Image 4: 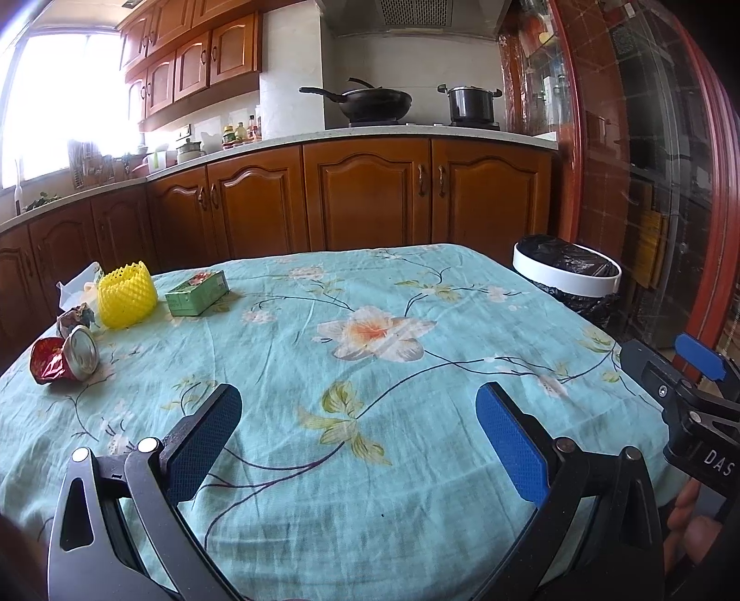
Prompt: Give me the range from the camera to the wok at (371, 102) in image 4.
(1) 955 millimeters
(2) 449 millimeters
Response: 1

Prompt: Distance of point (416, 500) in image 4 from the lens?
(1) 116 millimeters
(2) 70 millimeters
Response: 1

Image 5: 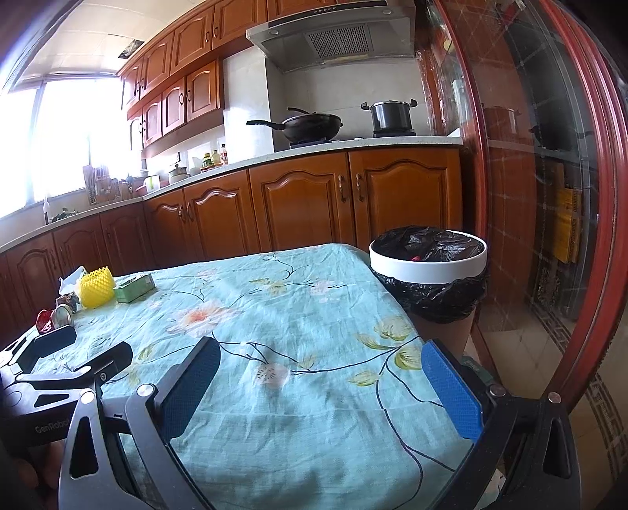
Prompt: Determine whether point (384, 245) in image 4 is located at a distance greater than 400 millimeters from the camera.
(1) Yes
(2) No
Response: 1

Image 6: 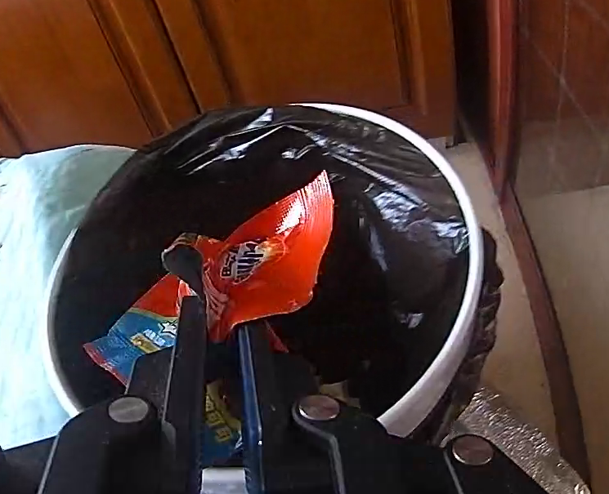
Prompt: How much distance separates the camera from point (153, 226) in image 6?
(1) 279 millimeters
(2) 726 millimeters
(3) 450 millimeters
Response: 1

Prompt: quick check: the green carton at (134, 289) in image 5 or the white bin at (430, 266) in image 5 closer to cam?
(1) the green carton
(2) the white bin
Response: 2

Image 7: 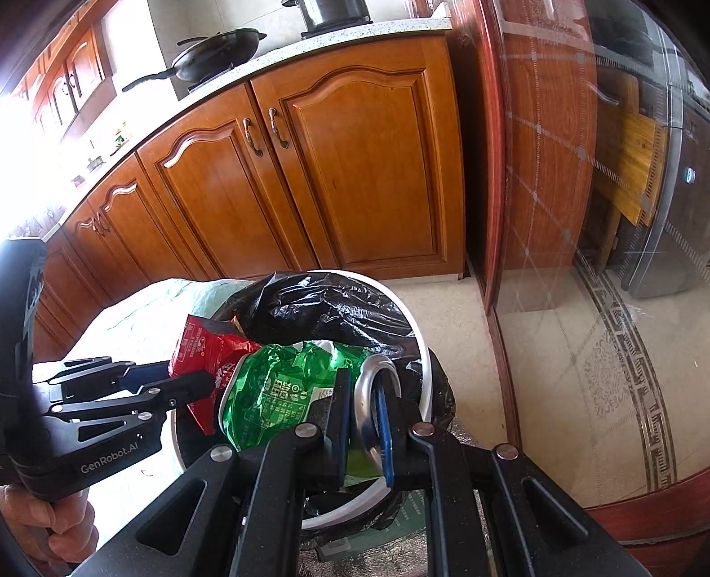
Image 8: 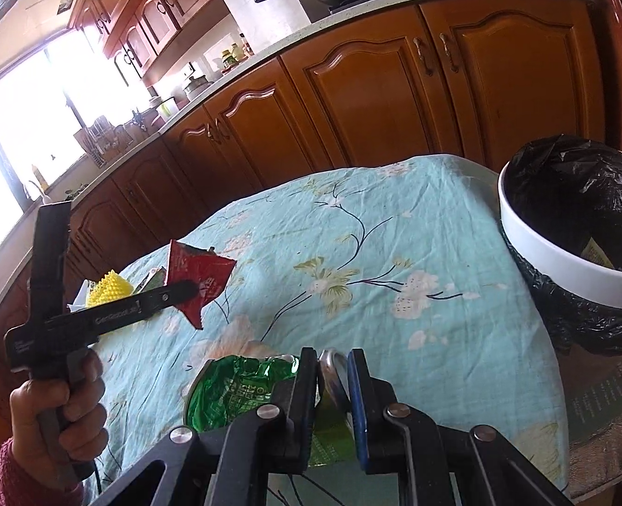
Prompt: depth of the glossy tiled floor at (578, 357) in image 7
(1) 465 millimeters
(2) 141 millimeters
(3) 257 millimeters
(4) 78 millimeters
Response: 3

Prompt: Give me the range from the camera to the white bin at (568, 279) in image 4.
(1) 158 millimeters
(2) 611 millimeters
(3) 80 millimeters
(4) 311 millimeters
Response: 4

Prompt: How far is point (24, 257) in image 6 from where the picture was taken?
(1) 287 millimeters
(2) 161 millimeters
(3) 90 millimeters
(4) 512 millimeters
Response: 1

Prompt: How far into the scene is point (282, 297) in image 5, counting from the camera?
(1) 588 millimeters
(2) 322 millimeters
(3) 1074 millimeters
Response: 2

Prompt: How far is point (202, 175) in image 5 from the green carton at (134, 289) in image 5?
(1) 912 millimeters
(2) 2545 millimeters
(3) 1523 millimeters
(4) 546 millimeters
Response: 1

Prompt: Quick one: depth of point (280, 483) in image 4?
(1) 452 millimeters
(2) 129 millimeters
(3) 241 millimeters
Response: 2

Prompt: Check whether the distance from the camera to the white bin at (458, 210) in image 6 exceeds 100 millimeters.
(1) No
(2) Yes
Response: 2

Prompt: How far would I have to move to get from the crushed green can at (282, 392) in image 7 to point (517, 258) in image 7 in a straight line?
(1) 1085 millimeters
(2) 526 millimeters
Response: 2

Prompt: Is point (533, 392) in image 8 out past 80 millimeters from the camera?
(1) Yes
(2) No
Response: 1

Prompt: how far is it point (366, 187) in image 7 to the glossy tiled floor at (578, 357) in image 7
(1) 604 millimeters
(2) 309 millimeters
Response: 1

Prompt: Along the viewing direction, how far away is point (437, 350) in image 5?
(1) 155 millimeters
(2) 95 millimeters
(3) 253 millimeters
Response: 2

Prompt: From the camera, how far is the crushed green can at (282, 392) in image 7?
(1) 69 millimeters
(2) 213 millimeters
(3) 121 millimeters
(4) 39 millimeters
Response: 3

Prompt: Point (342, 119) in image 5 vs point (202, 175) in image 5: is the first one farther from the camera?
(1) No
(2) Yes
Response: 2

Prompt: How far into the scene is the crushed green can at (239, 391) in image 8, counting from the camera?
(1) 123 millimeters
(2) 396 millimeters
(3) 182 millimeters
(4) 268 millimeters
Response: 1

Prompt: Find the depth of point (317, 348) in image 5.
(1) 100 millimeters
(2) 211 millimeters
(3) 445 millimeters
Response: 2

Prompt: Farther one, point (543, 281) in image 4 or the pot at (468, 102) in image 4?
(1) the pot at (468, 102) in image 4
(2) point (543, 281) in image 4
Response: 1

